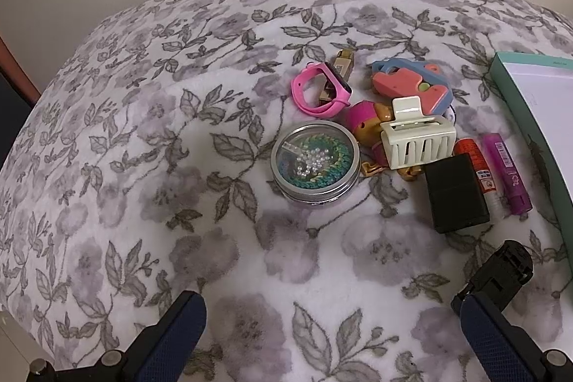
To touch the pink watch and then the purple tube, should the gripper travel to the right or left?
Right.

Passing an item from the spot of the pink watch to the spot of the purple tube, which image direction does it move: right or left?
Right.

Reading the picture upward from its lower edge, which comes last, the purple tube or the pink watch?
The pink watch.

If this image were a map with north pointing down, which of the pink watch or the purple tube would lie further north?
The purple tube.

